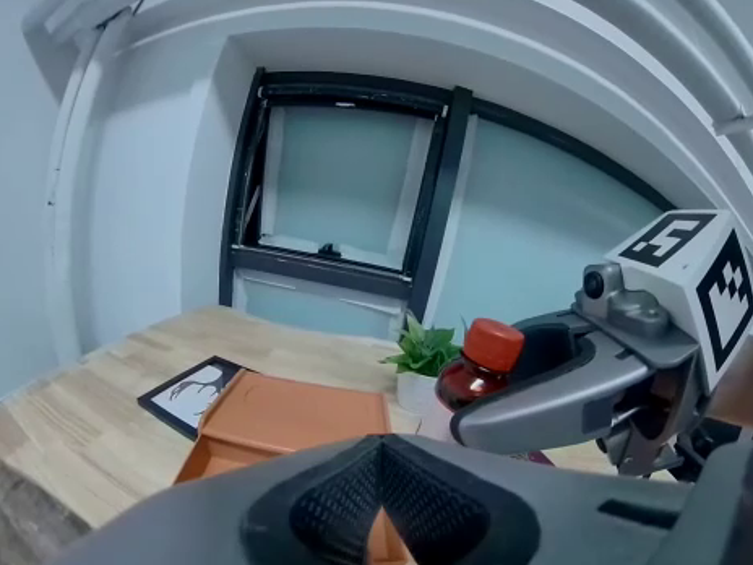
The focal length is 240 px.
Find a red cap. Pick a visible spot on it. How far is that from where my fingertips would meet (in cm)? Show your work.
Where the fingertips would meet: at (393, 430), depth ≈ 11.0 cm
Red cap: at (494, 345), depth ≈ 11.9 cm
Ahead = object depth - fingertip depth = 11.9 - 11.0 = 0.9 cm
Right of the fingertips ≈ 5.3 cm
Down from the fingertips ≈ -3.9 cm
Total distance = sqrt(ahead^2 + right^2 + down^2) = sqrt(0.9^2 + 5.3^2 + (-3.9)^2) = 6.6 cm
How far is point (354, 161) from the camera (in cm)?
104.4
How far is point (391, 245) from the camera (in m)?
1.19
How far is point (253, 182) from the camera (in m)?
1.02
